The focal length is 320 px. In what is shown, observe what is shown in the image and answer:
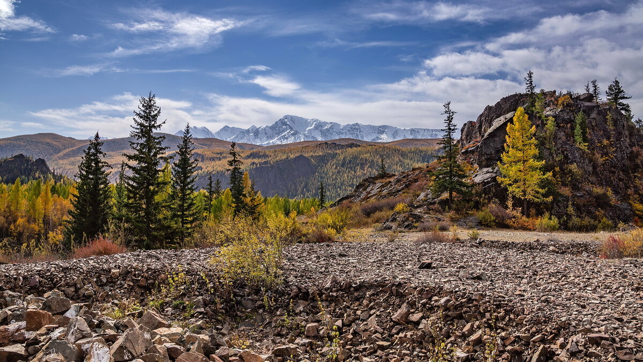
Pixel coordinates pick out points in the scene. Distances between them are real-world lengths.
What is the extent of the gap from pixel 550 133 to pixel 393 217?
1934 centimetres

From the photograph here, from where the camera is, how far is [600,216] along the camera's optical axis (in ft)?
79.3

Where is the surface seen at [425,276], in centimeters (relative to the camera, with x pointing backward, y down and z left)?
(-719, 217, -235)

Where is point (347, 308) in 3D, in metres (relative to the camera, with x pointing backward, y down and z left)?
(-6.37, 2.57, -0.52)

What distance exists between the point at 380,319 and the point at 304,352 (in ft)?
5.05

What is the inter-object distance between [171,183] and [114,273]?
51.9 feet

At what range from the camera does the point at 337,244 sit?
12680mm

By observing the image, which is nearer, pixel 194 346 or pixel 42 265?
pixel 194 346

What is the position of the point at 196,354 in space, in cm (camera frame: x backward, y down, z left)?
(-359, 197, 142)

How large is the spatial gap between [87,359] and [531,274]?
8.41 m

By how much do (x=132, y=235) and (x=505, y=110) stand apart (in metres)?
43.9

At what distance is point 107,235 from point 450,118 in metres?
26.7

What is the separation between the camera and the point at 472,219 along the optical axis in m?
21.9

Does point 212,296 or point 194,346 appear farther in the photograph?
point 212,296

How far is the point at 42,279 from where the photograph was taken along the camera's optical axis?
714 cm

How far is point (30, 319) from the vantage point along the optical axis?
12.6 ft

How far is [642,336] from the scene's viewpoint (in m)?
4.24

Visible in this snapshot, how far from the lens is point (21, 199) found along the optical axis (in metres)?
53.3

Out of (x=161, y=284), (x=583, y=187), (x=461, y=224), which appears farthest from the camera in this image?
(x=583, y=187)

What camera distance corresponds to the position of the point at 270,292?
7203 millimetres

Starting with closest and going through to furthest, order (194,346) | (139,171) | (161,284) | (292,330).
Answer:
(194,346), (292,330), (161,284), (139,171)

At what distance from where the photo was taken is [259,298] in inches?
280

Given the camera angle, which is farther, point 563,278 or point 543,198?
point 543,198
